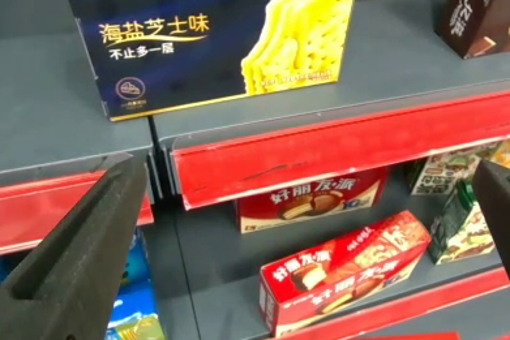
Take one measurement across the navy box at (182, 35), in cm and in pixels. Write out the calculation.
Physical span ≈ 16.5 cm
Edges: (80, 35), (346, 35)
Span in the image = 346 - 80 = 266 px
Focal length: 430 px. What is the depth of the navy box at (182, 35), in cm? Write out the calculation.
Distance = focal length * physical span / span in the image = 430 * 16.5 / 266 = 26.7 cm
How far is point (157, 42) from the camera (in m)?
0.26
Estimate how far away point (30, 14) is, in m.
0.36
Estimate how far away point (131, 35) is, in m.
0.25
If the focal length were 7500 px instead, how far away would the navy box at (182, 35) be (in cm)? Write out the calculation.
Distance = focal length * physical span / span in the image = 7500 * 16.5 / 266 = 465.2 cm
